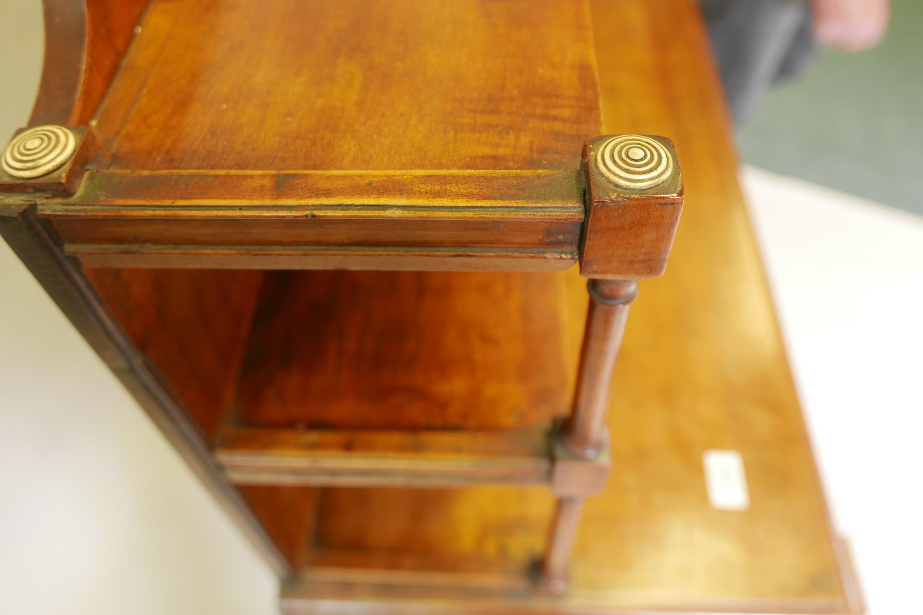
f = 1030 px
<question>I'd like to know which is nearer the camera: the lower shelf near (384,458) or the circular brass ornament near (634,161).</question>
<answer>The circular brass ornament is closest.</answer>
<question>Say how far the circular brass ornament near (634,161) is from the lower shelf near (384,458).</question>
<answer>0.20 m or so.</answer>
